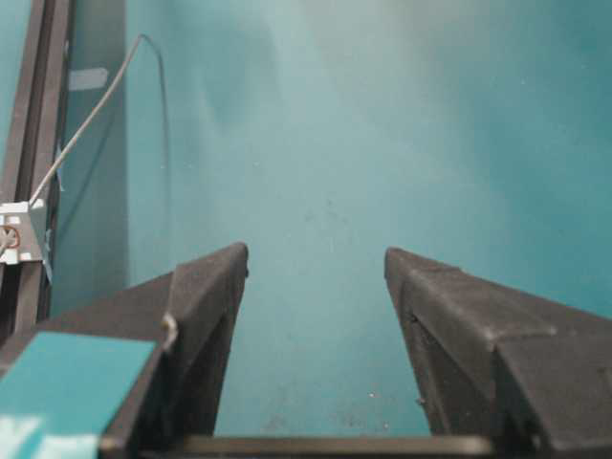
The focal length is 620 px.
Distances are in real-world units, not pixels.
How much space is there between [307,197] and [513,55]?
0.724 ft

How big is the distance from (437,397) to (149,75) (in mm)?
299

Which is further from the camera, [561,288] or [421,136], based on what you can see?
[421,136]

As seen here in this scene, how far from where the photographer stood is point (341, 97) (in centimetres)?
38.2

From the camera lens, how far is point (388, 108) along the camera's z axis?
38.1cm

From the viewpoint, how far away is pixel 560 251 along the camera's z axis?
0.323 m

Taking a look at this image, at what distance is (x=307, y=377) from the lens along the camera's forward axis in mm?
254

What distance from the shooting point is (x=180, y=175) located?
0.317 meters

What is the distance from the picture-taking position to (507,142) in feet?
1.235

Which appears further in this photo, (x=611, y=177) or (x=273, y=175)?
(x=611, y=177)

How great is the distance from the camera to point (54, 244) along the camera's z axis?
25.3 cm

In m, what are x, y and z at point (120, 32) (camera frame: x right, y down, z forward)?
(-0.114, -0.129, 0.389)

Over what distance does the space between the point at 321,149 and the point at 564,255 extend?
0.140m

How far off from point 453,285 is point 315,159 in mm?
235

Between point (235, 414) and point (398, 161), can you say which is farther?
point (398, 161)

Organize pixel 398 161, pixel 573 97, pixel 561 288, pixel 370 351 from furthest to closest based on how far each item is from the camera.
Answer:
1. pixel 573 97
2. pixel 398 161
3. pixel 561 288
4. pixel 370 351

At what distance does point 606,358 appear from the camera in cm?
8.0

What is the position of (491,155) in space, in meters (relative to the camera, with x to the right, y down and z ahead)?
(0.111, -0.049, 0.366)

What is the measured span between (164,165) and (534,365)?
0.267m

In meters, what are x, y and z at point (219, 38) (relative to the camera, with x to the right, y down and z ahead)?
(-0.054, -0.129, 0.402)

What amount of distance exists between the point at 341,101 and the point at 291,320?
163 mm

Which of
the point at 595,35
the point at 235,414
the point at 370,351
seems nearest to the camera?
the point at 235,414

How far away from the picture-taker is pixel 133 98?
13.79 inches
